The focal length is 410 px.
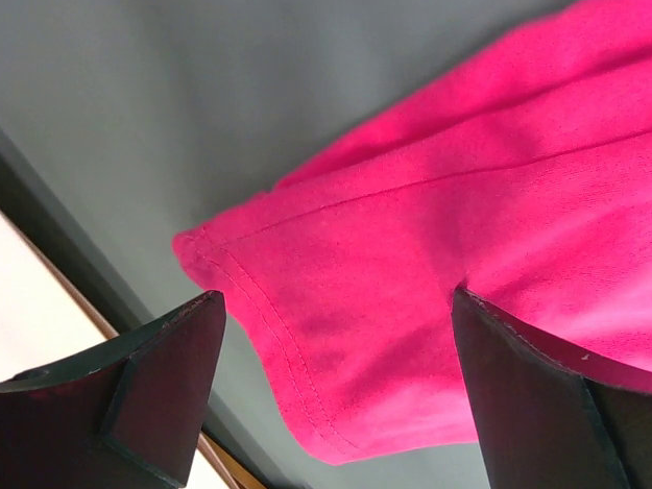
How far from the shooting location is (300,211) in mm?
133

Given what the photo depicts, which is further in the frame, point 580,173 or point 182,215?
point 182,215

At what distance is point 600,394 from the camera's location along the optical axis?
2.45 inches

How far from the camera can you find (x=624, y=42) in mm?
93

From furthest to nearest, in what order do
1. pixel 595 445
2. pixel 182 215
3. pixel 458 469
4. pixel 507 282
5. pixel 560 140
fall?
pixel 458 469 > pixel 182 215 > pixel 507 282 > pixel 560 140 > pixel 595 445

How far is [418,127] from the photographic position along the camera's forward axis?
0.375ft

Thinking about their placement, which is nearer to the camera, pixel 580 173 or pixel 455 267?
pixel 580 173

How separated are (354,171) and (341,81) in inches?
1.05

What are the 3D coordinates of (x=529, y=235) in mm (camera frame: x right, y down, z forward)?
(58, -3, 115)

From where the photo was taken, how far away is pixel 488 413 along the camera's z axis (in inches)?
4.33

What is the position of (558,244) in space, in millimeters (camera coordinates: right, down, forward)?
(68, 0, 117)

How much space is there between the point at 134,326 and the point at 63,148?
99 mm

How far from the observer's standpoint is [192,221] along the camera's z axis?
0.17 m

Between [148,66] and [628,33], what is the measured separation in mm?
136

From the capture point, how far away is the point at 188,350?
11.4cm

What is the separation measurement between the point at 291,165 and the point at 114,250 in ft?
0.34

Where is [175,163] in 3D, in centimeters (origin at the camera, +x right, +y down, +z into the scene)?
(-5.6, -3.0, 15.3)

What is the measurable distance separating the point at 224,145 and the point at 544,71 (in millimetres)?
100

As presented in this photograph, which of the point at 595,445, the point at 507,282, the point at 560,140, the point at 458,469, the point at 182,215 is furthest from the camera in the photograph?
the point at 458,469

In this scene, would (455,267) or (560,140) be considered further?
(455,267)

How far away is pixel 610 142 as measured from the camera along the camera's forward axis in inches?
3.96

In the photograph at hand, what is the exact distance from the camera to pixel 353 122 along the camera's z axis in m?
0.13

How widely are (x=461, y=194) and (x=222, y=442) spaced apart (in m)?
0.23
